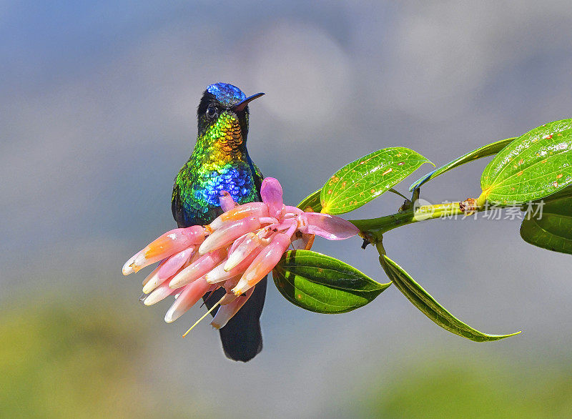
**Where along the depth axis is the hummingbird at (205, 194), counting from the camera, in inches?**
That's 11.1 inches.

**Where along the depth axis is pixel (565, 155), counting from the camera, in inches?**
That's 5.3 inches.

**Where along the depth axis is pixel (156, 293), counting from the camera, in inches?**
That's 5.5 inches.

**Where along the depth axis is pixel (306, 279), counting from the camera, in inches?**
That's 5.6 inches.

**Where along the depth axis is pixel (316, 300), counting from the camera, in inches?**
That's 5.7 inches.

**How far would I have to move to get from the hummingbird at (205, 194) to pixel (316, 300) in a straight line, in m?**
My estimate is 0.143 metres.

